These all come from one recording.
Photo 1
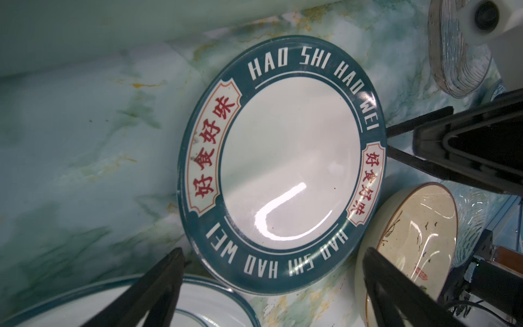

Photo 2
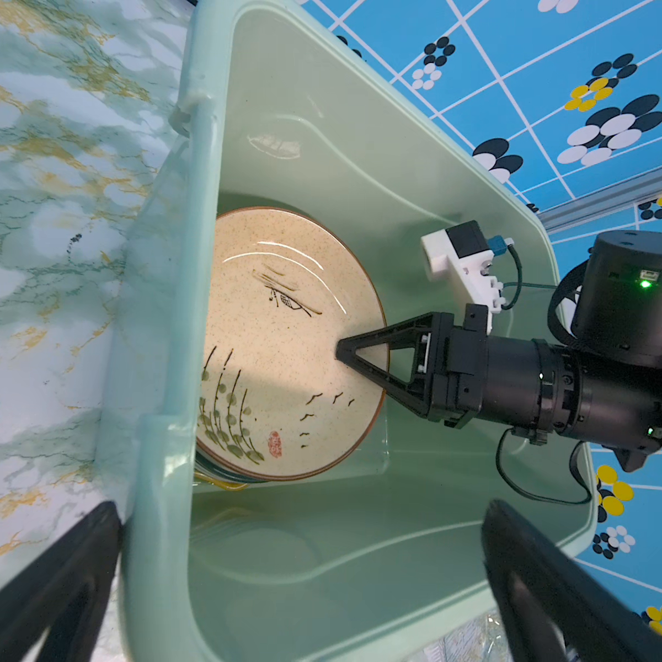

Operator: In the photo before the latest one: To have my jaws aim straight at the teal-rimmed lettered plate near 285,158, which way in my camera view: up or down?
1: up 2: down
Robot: 1
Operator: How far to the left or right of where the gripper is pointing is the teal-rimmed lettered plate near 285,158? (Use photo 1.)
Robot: 0.5 in to the right.
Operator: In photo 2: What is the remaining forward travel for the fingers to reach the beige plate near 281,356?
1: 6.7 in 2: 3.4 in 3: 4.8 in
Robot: 1
